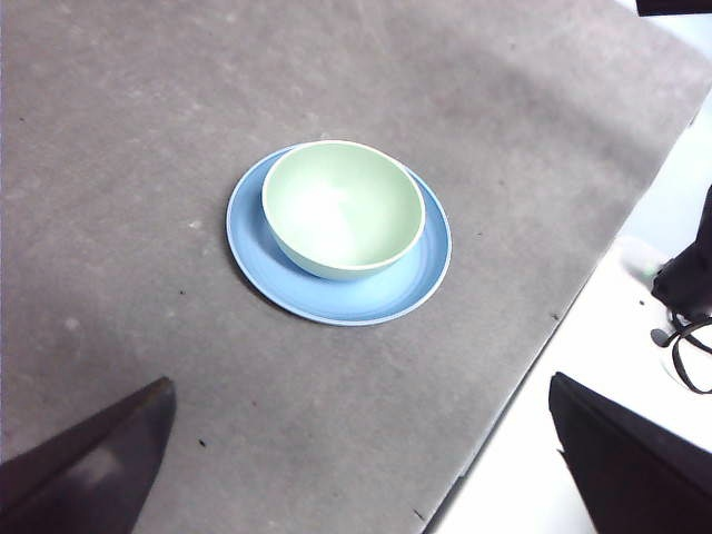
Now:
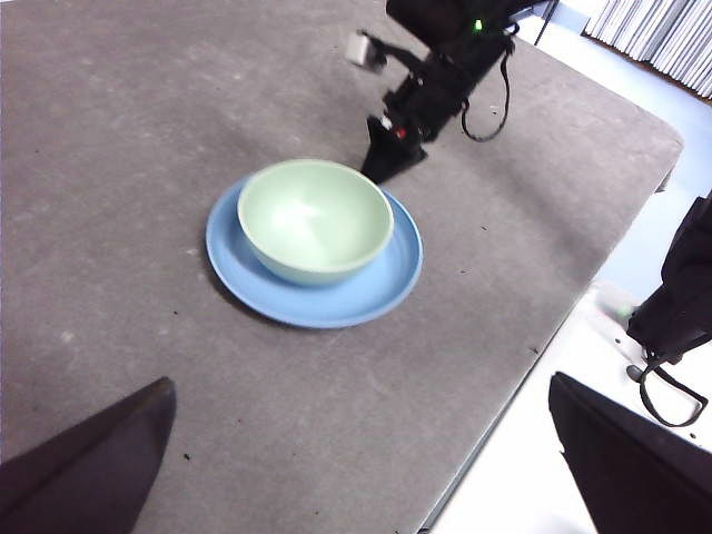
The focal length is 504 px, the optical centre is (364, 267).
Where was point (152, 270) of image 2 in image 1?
[154, 248]
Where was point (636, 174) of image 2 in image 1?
[666, 112]
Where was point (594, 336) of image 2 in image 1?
[617, 298]
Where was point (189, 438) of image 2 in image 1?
[203, 424]
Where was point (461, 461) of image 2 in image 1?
[479, 436]
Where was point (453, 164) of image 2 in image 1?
[468, 110]
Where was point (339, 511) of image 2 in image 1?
[358, 492]
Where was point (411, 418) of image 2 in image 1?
[427, 394]
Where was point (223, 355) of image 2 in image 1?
[233, 336]
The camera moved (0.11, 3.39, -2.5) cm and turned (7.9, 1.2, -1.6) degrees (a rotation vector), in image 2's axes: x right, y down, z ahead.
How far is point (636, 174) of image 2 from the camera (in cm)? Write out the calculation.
Same point in image 1: (666, 112)
Lens distortion: small
With the camera's turn undone = (666, 112) rotated by (-7.9, -1.2, 1.6) degrees = (646, 195)
Shift in y = 195 - 174 = 21 px
Pixels from centre = 195 - 267 = -72 px
Depth = (focal length * move down - pixels from centre * move ahead) / shift = (504 * 3.39 - (-72) * (-2.5)) / 21 = (1708.56 - 180) / 21 = 1528.56 / 21 = 72.8 cm
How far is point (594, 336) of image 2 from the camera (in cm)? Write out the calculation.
Same point in image 1: (617, 298)
Lens distortion: small
With the camera's turn undone = (617, 298) rotated by (-7.9, -1.2, 1.6) degrees = (607, 375)
Shift in y = 375 - 336 = 39 px
Pixels from centre = 375 - 267 = 108 px
Depth = (focal length * move down - pixels from centre * move ahead) / shift = (504 * 3.39 - 108 * (-2.5)) / 39 = (1708.56 - (-270)) / 39 = 1978.56 / 39 = 50.7 cm
